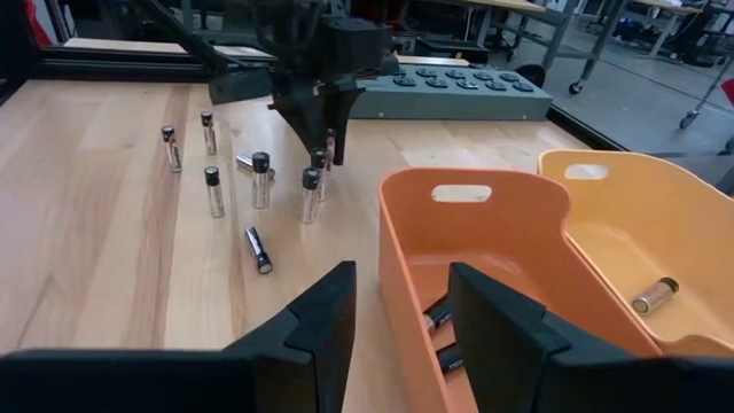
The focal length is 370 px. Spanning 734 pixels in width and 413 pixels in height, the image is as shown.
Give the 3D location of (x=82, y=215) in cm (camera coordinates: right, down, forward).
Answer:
(-22.3, 0.5, 28.5)

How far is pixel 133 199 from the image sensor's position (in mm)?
308

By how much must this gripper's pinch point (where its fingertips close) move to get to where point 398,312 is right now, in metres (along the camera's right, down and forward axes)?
(0.006, 0.039, 0.096)

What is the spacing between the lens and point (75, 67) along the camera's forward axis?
1.513 feet

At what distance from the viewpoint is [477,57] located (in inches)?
92.22

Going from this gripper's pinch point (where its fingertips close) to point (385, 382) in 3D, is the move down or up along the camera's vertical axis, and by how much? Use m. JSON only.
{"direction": "down", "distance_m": 0.082}

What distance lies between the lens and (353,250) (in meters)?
0.30

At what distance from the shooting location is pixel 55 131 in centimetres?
37.1

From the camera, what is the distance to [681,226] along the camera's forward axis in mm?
311

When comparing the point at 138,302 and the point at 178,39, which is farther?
the point at 178,39

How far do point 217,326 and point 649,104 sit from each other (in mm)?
4463

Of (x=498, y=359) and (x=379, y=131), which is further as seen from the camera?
(x=379, y=131)

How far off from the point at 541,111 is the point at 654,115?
11.964 feet

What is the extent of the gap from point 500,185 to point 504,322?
217 mm

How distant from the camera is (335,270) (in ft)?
0.32

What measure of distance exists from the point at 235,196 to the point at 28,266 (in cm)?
14.6

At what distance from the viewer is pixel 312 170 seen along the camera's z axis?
290 millimetres

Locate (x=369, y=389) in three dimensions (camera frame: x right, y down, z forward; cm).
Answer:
(0.0, 10.2, 20.9)

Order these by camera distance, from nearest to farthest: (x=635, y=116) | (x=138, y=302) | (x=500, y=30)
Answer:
1. (x=138, y=302)
2. (x=635, y=116)
3. (x=500, y=30)

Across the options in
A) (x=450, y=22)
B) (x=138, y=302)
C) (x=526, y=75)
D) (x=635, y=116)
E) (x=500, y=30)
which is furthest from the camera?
(x=500, y=30)

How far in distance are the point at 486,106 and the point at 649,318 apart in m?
0.35

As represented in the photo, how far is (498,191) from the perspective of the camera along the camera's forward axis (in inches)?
10.77

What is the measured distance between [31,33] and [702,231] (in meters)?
0.72

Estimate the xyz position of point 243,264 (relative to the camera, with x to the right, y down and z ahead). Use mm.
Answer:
(-91, 41, 269)

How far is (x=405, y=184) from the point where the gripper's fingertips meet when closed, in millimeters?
150

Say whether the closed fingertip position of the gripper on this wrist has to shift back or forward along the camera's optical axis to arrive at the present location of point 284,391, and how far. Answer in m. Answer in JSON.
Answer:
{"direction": "back", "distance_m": 0.066}
